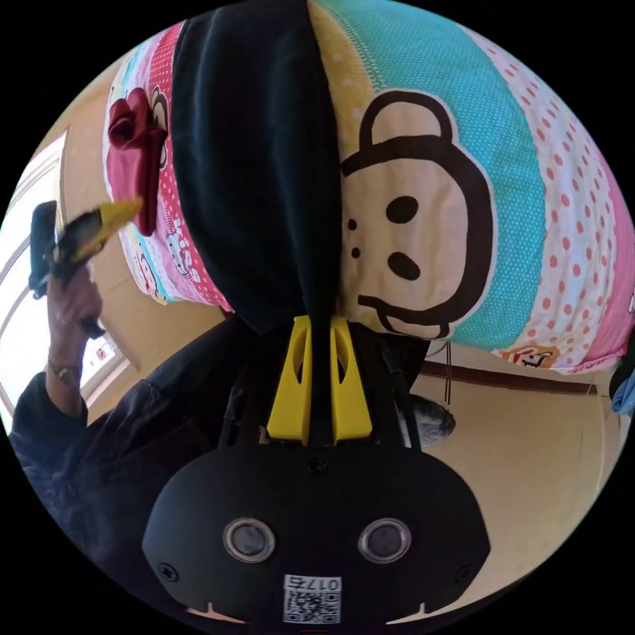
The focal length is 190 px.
Operator: Which one's further back, the spot at (191, 253) or the spot at (361, 312)?
(a) the spot at (361, 312) (b) the spot at (191, 253)
Robot: b
Operator: Check which of the spot at (182, 290) and the spot at (236, 453) is farther from the camera.
(a) the spot at (182, 290) (b) the spot at (236, 453)
Robot: a
Operator: From where the camera is, is the spot at (436, 427) the more distant one compared to the spot at (347, 288)?
(a) Yes (b) No
Robot: a
Operator: Any idea how far the spot at (436, 427) is from the spot at (349, 284)?
(a) 81 mm (b) 500 mm (c) 148 mm (d) 272 mm
Robot: b
Operator: How far back from the lens is the spot at (349, 284)?
(a) 74 mm (b) 155 mm (c) 325 mm (d) 683 mm
Robot: b
Operator: Between the spot at (191, 253) and the spot at (361, 312), what's the distance?
(a) 281 mm (b) 597 mm
Robot: a
